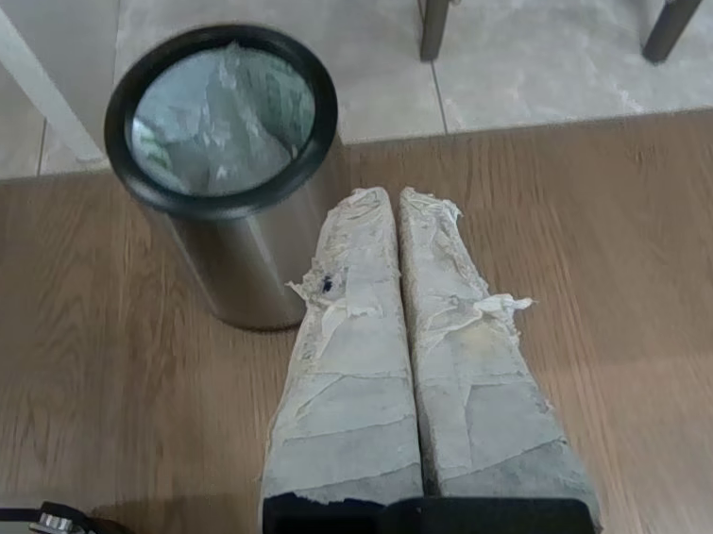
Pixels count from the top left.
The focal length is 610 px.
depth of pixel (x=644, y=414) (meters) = 0.756
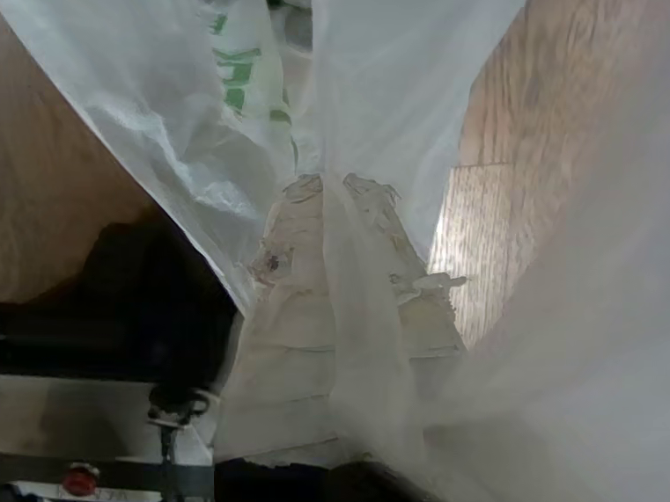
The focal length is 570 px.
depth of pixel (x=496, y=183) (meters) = 0.572
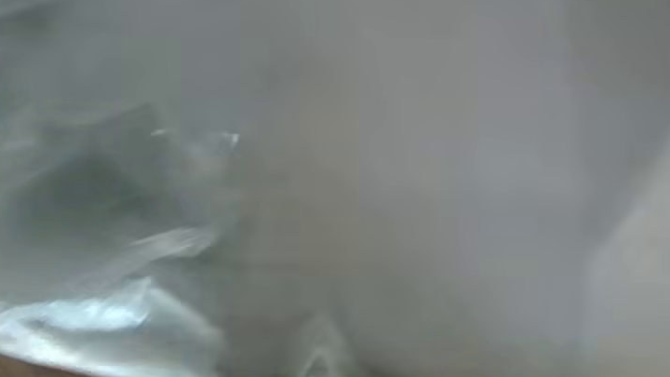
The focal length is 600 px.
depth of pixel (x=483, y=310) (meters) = 0.537
